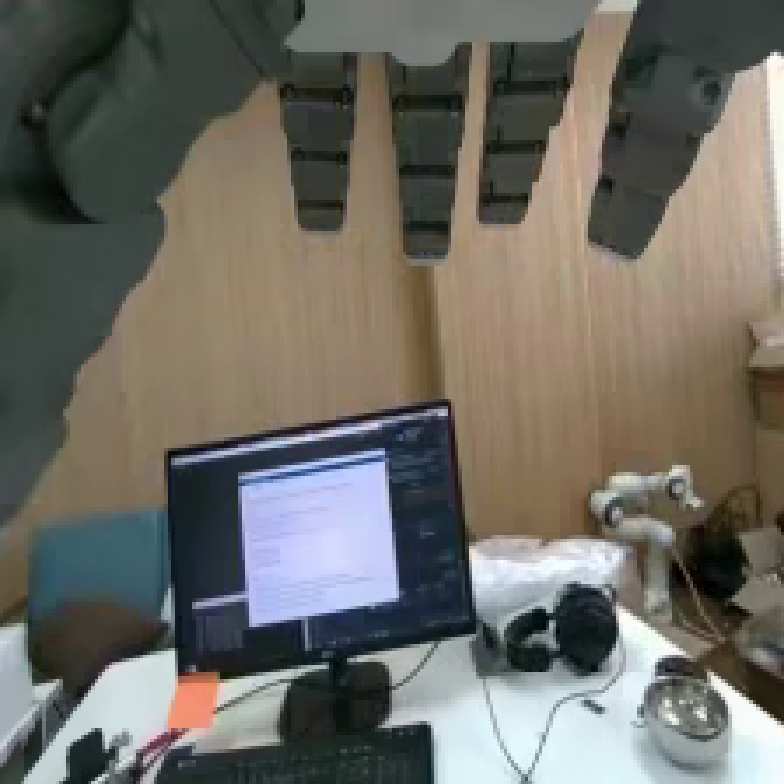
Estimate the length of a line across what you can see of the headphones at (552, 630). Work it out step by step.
Physical size ≈ 20.9 cm
Edges: (505, 630), (617, 630)
Size in the image = 617 - 505 = 112 px
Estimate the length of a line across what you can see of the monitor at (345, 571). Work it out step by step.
Physical size ≈ 53.1 cm
Edges: (177, 591), (466, 558)
Size in the image = √((466 - 177)² + (591 - 558)²) = 291 px
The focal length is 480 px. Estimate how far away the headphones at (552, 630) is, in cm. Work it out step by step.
Depth = focal length × physical size / size in the image = 480 × 20.9 / 112 = 89.6 cm
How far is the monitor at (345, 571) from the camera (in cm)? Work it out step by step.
Depth = focal length × physical size / size in the image = 480 × 53.1 / 291 = 87.6 cm
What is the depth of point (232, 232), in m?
2.522
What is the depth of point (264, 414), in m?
2.531
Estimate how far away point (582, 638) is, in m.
0.868
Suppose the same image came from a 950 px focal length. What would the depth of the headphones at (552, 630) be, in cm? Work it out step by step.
Depth = focal length × physical size / size in the image = 950 × 20.9 / 112 = 177.3 cm
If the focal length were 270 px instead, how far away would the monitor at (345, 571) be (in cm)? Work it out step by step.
Depth = focal length × physical size / size in the image = 270 × 53.1 / 291 = 49.3 cm
